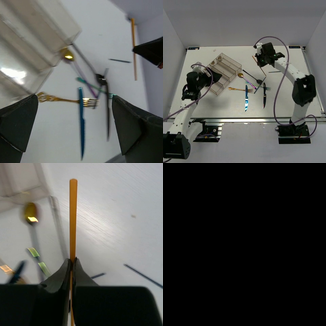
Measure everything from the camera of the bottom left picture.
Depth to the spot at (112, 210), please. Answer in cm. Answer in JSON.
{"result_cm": 28.7}
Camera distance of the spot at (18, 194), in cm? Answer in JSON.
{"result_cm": 28.4}
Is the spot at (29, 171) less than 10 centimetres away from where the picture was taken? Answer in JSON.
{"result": false}
